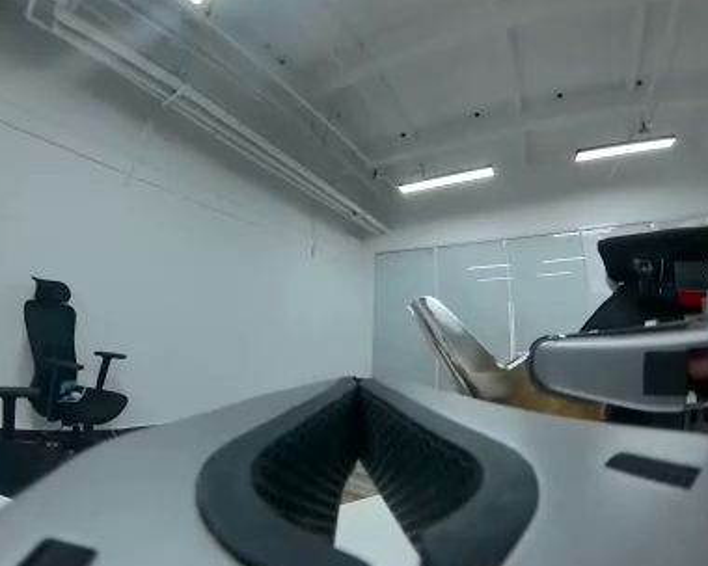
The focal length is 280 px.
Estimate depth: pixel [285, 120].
approximately 296 cm

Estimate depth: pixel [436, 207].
approximately 434 cm

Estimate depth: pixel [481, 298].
approximately 379 cm

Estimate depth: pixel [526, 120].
approximately 276 cm

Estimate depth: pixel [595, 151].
approximately 233 cm

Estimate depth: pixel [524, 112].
approximately 277 cm

